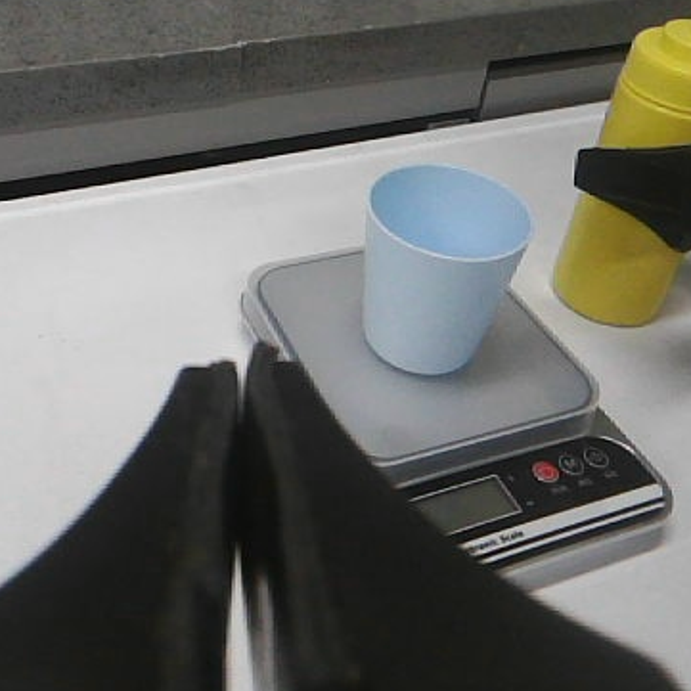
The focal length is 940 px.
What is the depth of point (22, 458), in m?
0.448
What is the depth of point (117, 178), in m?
0.655
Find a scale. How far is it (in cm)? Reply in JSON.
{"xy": [502, 450], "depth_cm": 44.1}
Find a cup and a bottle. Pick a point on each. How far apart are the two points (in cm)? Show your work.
Cup: pixel (448, 230), depth ≈ 45.9 cm
Bottle: pixel (690, 73), depth ≈ 45.6 cm
Difference in the image plane ≈ 13.8 cm
Depth difference = 45.9 − 45.6 = 0.3 cm
Total distance = √(difference in the image plane² + depth difference²) = √(13.8² + 0.3²) = 13.8 cm
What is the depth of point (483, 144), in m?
0.715
